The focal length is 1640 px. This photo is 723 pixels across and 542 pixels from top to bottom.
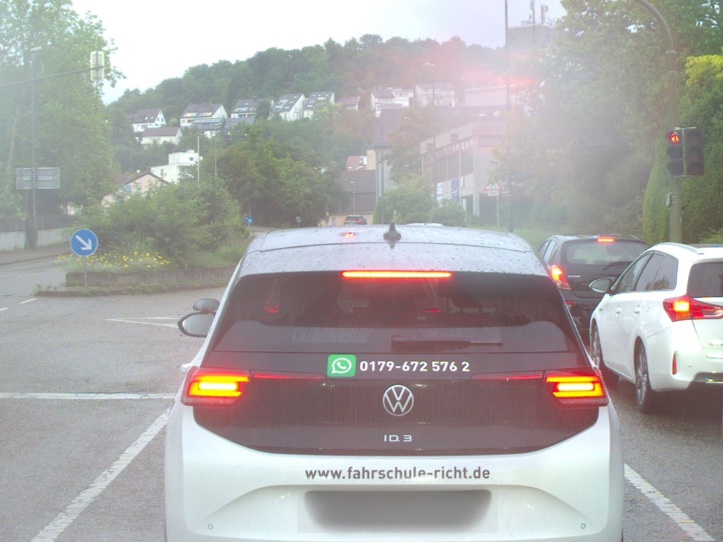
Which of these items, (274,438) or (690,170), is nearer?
(274,438)

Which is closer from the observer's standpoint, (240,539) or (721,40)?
(240,539)

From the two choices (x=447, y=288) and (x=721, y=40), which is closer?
(x=447, y=288)

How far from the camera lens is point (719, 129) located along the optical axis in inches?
1316

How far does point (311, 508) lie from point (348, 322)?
667mm

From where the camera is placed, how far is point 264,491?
575 centimetres

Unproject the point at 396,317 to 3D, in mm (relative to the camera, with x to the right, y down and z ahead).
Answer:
(126, 163, 5802)

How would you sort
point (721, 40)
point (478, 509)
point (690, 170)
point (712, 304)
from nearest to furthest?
1. point (478, 509)
2. point (712, 304)
3. point (690, 170)
4. point (721, 40)

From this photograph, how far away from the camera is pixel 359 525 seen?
5.71m

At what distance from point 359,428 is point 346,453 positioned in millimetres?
100

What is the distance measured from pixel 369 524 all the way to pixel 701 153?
78.9ft

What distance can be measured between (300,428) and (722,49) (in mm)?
49201

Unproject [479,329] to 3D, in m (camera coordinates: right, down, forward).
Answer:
(0.42, 0.21, 5.80)

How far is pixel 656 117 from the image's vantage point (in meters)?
44.0

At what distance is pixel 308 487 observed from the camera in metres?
5.72

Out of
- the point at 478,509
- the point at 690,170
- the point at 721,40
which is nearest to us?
the point at 478,509

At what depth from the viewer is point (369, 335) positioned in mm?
5853

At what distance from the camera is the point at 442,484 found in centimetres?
571

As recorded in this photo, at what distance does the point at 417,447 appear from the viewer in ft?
18.9

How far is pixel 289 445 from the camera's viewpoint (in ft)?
19.3

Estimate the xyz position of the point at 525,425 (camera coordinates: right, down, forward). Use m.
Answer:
(0.58, 0.54, 5.78)

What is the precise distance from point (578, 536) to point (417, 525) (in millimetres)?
574

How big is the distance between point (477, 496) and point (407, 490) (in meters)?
0.25
